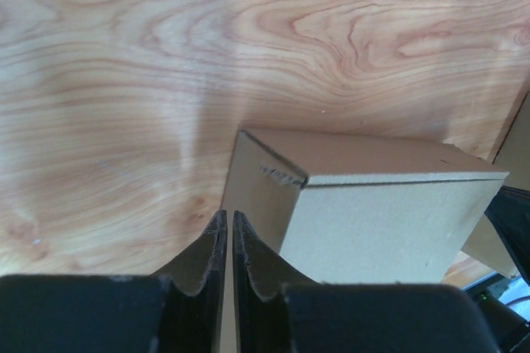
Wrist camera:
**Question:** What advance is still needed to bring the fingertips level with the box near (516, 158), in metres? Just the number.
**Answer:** 0.130

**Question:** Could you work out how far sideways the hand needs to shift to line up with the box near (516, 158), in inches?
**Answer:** 11.0 right

